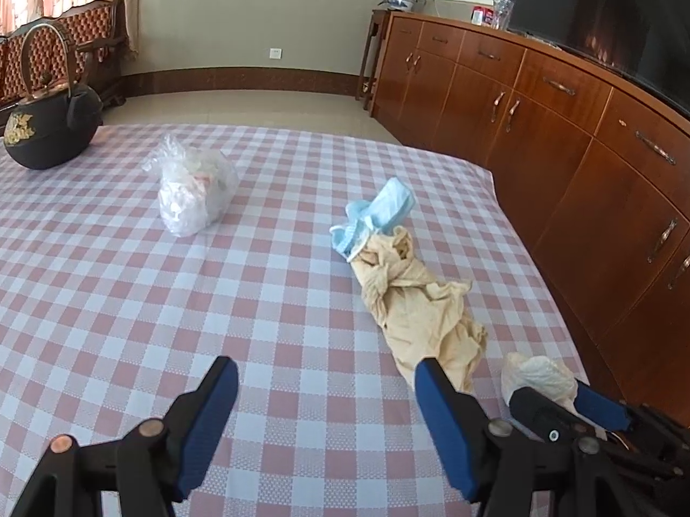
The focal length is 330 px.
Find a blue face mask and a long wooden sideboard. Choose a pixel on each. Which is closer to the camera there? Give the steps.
Blue face mask: pixel (379, 216), depth: about 21.6 cm
Long wooden sideboard: pixel (582, 165), depth: about 67.7 cm
Compare the depths: 21.6 < 67.7
Closer to the camera: blue face mask
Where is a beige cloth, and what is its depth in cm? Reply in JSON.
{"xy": [420, 313], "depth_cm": 16.2}
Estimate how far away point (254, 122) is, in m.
1.642
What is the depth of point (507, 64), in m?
0.853
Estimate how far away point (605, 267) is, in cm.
64.4
